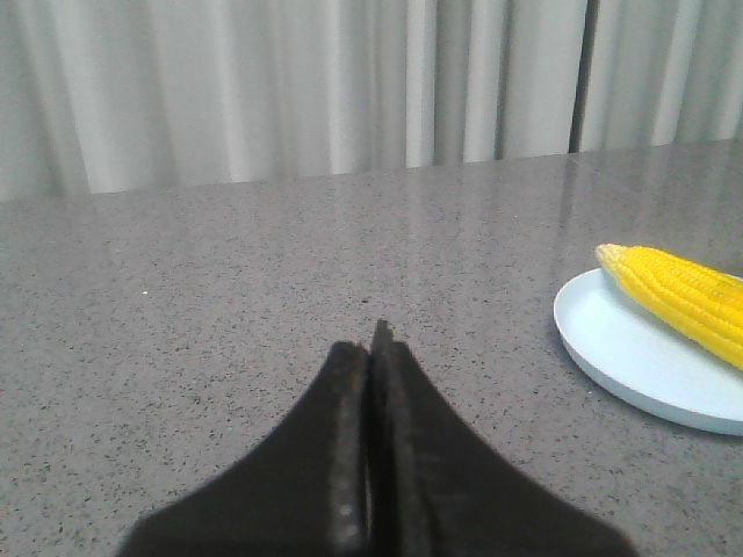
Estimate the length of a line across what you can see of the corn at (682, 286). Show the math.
Physical span ≈ 5.0 cm
Edges: (662, 319), (698, 263)
Span in pixels = √((698 − 662)² + (319 − 263)²) = 67 px
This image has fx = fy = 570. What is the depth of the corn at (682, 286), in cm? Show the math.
Distance = focal length × physical span ÷ span in pixels = 570 × 5.0 ÷ 67 = 42.5 cm
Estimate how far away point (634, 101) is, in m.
0.837
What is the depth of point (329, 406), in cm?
9.0
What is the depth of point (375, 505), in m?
0.093
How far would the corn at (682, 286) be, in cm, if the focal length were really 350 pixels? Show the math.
Distance = focal length × physical span ÷ span in pixels = 350 × 5.0 ÷ 67 = 26.1 cm
